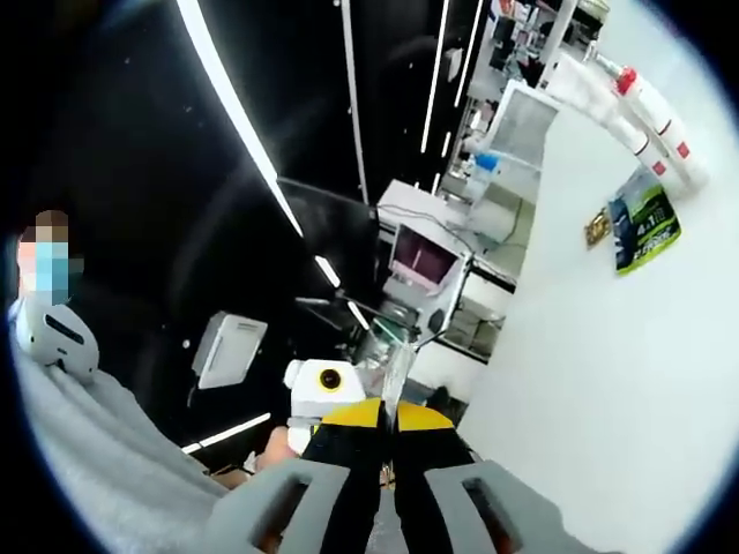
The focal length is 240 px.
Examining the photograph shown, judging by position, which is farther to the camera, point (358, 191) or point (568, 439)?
point (358, 191)

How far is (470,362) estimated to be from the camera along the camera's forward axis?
1662mm

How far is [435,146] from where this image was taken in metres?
5.183

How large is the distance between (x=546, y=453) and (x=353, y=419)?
259 millimetres

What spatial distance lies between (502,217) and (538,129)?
2671 mm

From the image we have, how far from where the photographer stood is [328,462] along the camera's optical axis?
0.191 feet

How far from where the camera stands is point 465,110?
15.307ft

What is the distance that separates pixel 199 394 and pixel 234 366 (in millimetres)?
759

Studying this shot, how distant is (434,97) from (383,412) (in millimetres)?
5905

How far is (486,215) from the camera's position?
127.37 inches

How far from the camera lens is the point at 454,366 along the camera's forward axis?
1.663 metres

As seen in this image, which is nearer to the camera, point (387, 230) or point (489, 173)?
point (387, 230)

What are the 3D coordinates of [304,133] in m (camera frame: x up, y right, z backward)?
(1.700, -0.880, -2.161)

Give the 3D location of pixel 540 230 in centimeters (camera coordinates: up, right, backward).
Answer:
(15.3, 40.4, -52.8)

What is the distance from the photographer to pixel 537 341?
34.8 cm

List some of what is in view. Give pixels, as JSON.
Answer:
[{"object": "green packet", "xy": [644, 231]}]

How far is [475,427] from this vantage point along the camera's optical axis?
0.395 metres

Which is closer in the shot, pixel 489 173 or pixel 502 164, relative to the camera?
pixel 502 164
